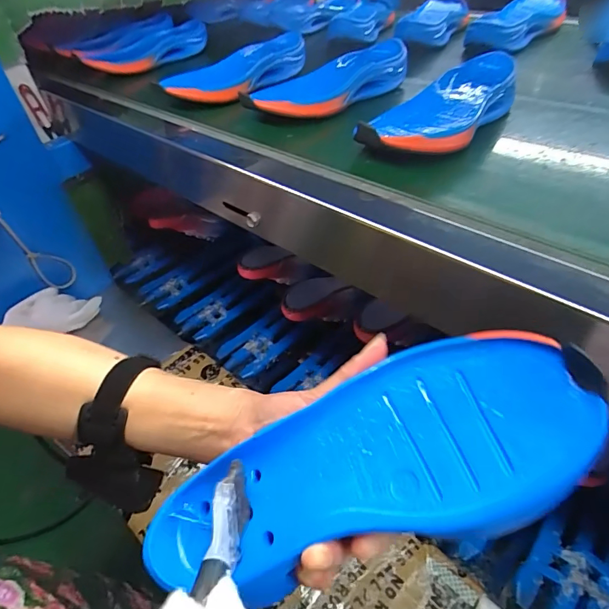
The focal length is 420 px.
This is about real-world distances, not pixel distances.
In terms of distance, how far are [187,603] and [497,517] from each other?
136 mm

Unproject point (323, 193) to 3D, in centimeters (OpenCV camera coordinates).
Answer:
(1.7, -9.7, 36.9)

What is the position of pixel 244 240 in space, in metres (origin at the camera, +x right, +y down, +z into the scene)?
(-0.148, -0.156, 1.022)

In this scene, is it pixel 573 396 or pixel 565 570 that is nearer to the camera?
pixel 573 396

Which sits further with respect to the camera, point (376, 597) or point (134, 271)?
point (134, 271)

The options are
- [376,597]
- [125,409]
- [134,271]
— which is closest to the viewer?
[125,409]

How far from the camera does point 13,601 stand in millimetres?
289

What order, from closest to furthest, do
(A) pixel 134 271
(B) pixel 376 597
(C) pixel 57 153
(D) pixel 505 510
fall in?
(D) pixel 505 510 < (B) pixel 376 597 < (C) pixel 57 153 < (A) pixel 134 271

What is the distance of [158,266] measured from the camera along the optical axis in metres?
1.026

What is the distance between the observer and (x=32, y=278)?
77.0 cm

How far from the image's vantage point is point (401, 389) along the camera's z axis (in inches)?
9.48

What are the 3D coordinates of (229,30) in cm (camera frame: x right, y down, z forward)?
(-16.2, -59.2, 90.2)

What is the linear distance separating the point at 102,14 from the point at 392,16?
20.22 inches

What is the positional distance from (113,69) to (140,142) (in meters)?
0.263

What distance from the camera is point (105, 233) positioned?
0.945 meters

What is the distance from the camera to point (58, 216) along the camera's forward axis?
0.783 meters

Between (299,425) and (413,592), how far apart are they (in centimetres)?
36.1

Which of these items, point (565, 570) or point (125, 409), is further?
point (565, 570)

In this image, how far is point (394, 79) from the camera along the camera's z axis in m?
0.550

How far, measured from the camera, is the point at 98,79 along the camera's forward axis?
0.673 metres

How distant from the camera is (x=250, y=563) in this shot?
0.738ft

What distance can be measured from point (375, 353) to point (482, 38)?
0.602m

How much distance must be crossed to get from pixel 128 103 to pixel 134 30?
272 millimetres
